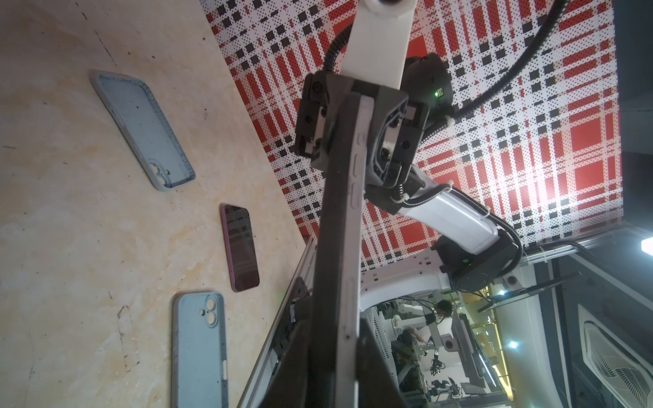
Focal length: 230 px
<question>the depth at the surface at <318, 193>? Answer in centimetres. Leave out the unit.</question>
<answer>76.2</answer>
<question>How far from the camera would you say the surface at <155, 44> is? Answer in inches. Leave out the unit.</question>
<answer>15.3</answer>
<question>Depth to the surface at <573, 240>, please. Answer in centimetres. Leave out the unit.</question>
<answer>70.2</answer>
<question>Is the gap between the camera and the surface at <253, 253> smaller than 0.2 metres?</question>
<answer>No</answer>
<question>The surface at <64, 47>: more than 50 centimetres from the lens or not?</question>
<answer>No</answer>
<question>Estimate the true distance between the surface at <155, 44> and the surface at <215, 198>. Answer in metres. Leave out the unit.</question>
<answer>0.263</answer>
